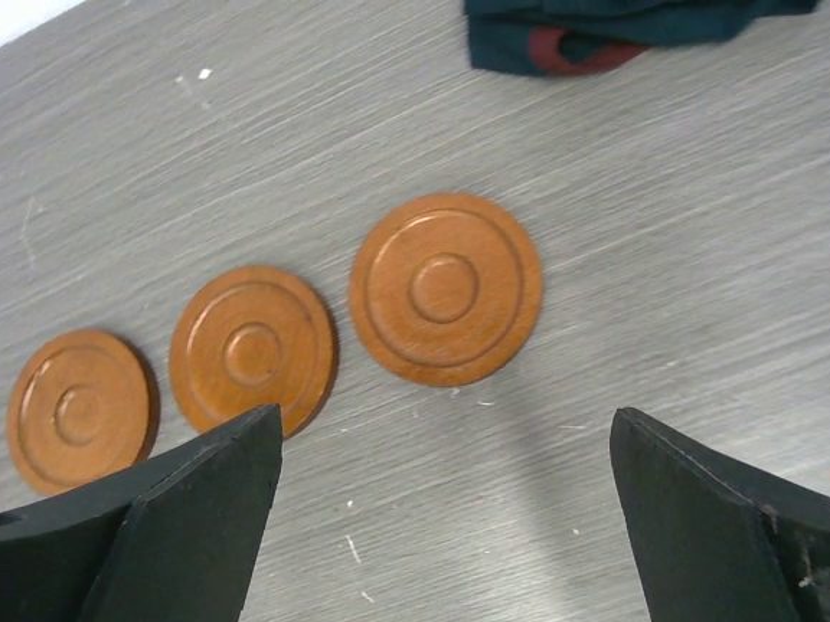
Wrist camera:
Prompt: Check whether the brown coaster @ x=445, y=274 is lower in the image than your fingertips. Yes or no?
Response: No.

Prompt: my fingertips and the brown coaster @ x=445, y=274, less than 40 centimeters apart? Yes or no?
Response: Yes.

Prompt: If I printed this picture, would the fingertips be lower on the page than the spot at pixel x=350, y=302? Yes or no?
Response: Yes.

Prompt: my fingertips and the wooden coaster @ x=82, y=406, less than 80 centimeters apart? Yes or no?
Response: Yes.

